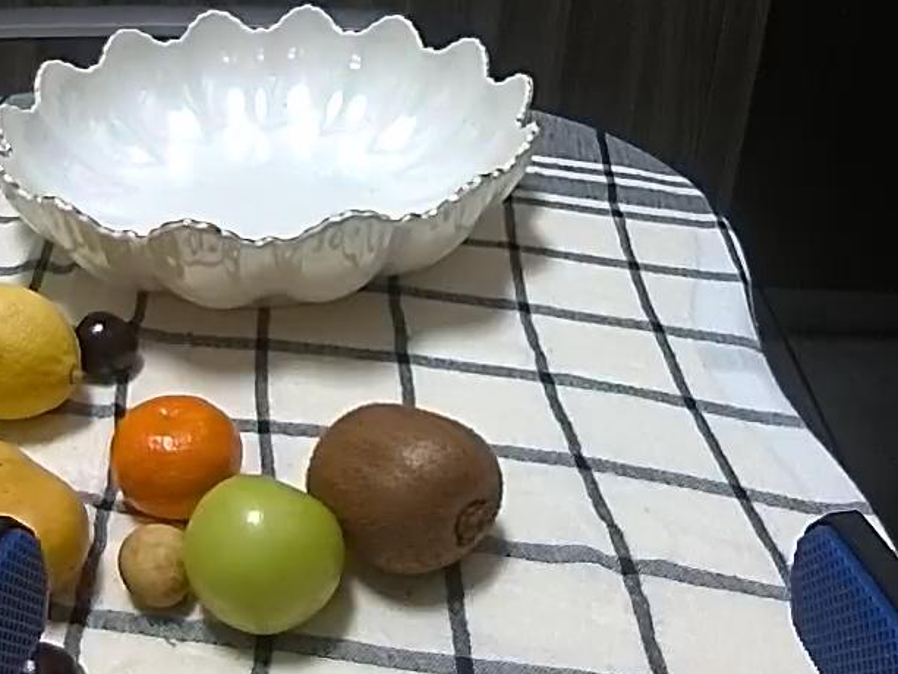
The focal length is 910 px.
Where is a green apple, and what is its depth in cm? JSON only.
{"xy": [262, 554], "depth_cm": 24.6}
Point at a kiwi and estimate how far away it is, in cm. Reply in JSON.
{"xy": [409, 488], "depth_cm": 26.6}
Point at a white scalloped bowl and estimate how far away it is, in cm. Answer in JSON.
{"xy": [267, 151], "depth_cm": 54.7}
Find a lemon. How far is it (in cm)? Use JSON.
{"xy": [6, 349], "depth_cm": 31.6}
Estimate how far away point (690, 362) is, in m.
0.394
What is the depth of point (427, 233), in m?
0.387
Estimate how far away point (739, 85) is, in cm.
100.6
